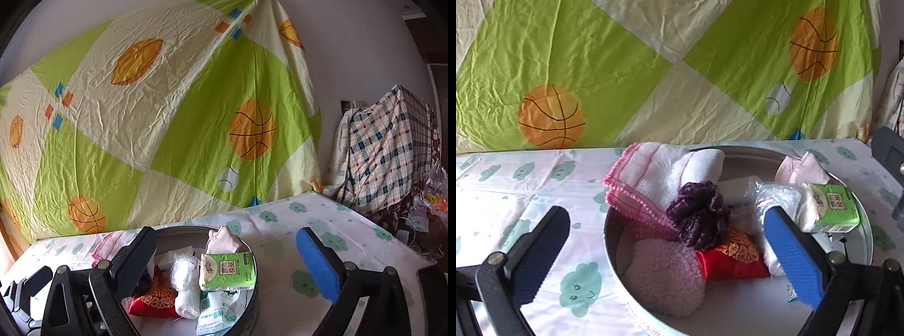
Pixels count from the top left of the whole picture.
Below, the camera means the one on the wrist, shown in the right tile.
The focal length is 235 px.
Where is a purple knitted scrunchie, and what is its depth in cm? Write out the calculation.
Position in the image: (698, 217)
Edge pixels: (676, 229), (723, 202)
Size in the image = sqrt((723 - 676)^2 + (229 - 202)^2) = 54 px
True size: about 4.8 cm
Distance from the camera = focal length * true size / size in the image = 235 * 4.8 / 54 = 20.9 cm
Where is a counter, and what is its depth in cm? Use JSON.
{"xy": [493, 182], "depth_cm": 36.3}
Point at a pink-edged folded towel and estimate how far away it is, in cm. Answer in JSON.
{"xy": [649, 176], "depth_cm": 23.9}
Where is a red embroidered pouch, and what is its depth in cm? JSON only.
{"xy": [730, 259], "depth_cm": 17.4}
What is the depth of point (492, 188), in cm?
34.7
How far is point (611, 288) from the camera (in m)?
0.197
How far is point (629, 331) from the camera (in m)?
0.154
